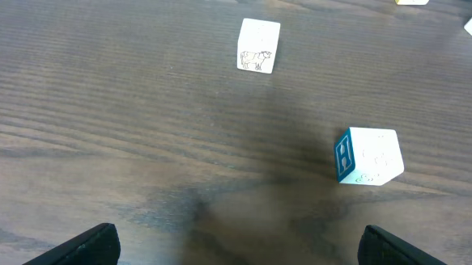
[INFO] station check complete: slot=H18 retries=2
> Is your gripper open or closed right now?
It is open, with its two black tips spread well apart.
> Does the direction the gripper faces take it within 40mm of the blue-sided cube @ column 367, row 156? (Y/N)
N
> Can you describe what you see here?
A few light-coloured blocks are spread out on a dark wooden surface, with two black gripper tips showing at the bottom corners.
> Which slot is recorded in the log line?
The log line gives the slot as H18.
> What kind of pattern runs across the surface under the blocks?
Dark wood grain
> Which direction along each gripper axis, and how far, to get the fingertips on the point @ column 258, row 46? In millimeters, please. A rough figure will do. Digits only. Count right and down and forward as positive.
[18, -52, 146]
